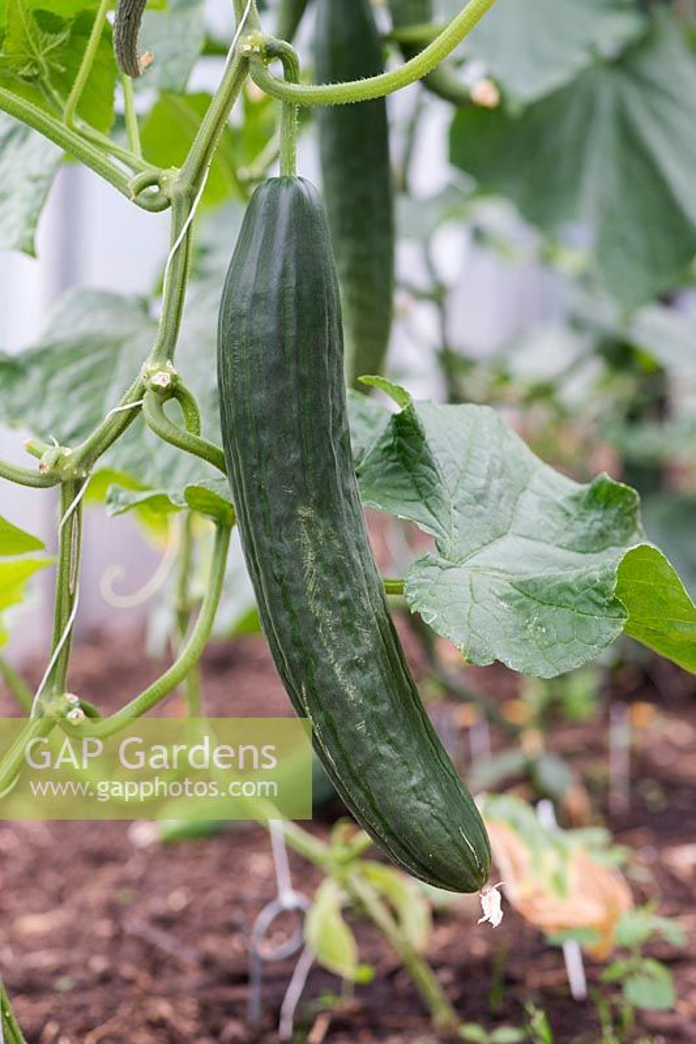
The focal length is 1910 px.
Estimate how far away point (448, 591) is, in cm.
71.0
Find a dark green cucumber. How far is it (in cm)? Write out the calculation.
Position in the image: (328, 543)
Edges: (255, 193), (411, 872)
Apparent span = sqrt((411 - 255)**2 + (872 - 193)**2) = 697 px
Actual span ~ 25.0 cm
Distance = focal length * actual span / apparent span = 1910 * 25.0 / 697 = 68.5 cm
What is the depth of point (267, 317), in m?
0.681
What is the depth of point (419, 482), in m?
0.773
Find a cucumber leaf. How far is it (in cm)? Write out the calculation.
Position in the image: (515, 544)
Edges: (363, 437), (692, 667)
Apparent span = sqrt((692 - 363)**2 + (667 - 437)**2) = 401 px
Actual span ~ 16.2 cm
Distance = focal length * actual span / apparent span = 1910 * 16.2 / 401 = 77.2 cm
